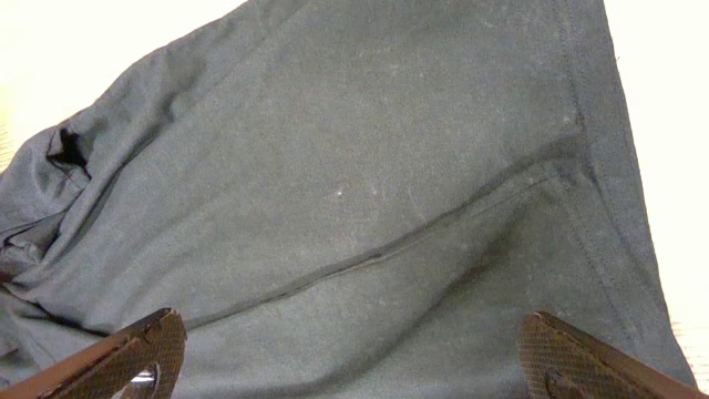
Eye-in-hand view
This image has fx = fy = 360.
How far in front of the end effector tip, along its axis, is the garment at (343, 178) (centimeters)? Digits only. 15
